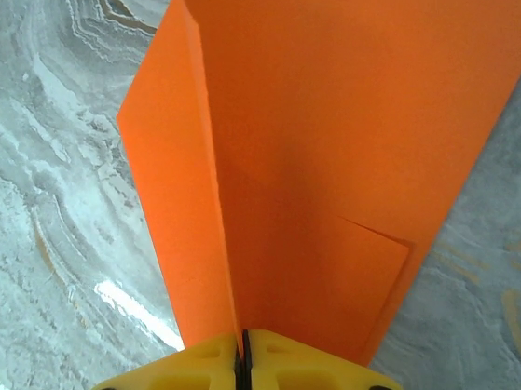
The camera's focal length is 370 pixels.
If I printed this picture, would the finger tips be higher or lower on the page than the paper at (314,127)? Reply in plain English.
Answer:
In the picture, the finger tips appear lower than the paper at (314,127).
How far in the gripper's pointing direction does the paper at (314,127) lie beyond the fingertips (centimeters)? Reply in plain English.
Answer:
Along where the gripper points, the separation between its tips and the paper at (314,127) is 2.4 centimeters.
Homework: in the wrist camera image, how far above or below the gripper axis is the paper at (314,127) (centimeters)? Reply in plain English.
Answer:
The TCP, moving up or down in the tool frame to center on the paper at (314,127), needs to go 5.2 centimeters up.
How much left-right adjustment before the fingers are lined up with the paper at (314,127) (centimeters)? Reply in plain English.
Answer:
Taken left-right from the claw, the paper at (314,127) is located 1.8 centimeters to the right.
